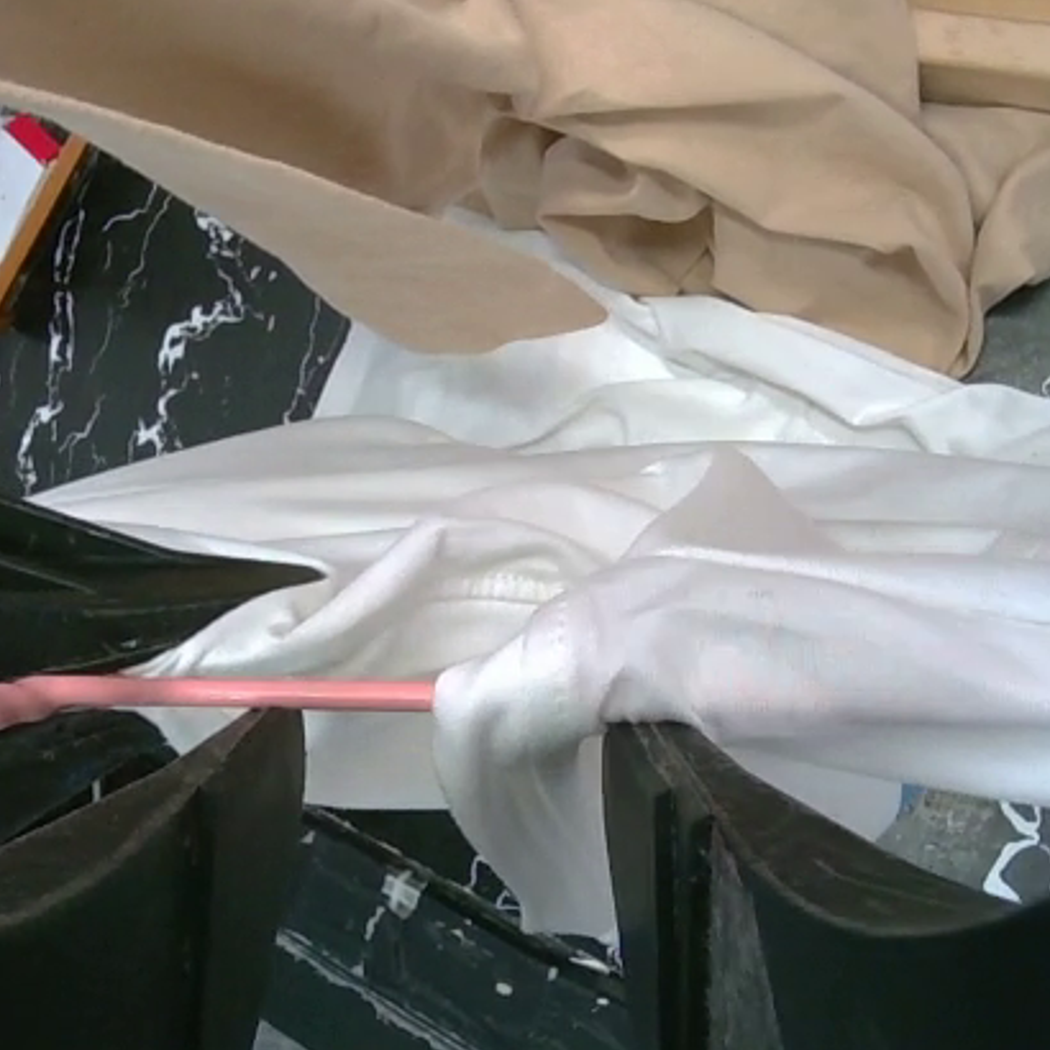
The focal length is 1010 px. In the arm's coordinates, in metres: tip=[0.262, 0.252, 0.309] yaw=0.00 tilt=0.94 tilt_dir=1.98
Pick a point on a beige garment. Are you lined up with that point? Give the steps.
Beige garment: pixel (715, 134)
Where the gripper would land, going straight down: (454, 712)
Gap right in the picture ≈ -0.019 m (measured in the arm's xy plane; from this camera angle, the point appears right of the landing spot)
Gap up in the picture ≈ 0.163 m
Picture right, in the arm's axes = (cos(yaw), sin(yaw)) = (cos(0.00), sin(0.00)) = (1.000, 0.000)
Picture up, in the arm's axes = (-sin(yaw), cos(yaw)) = (0.000, 1.000)
Move = gap right · picture right + gap up · picture up = -0.019 · (1.000, 0.000) + 0.163 · (0.000, 1.000) = (-0.019, 0.163) m
Target = tip + move = (0.262, 0.252) + (-0.019, 0.163) = (0.243, 0.415) m
Distance to move = √((-0.019)² + 0.163²) = 0.164 m
Lined up (within 0.02 m)? 0.164 ≥ 0.02, so no
